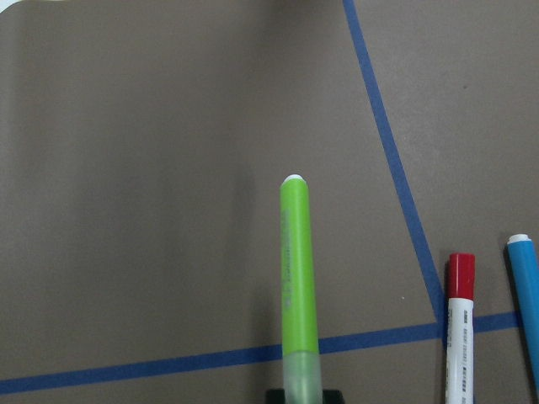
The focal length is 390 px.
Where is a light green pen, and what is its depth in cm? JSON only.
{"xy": [300, 332], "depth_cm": 15.8}
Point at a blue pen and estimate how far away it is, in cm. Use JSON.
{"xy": [520, 248], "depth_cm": 25.8}
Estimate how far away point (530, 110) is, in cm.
30.8
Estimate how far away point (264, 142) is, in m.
0.332
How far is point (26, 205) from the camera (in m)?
0.342
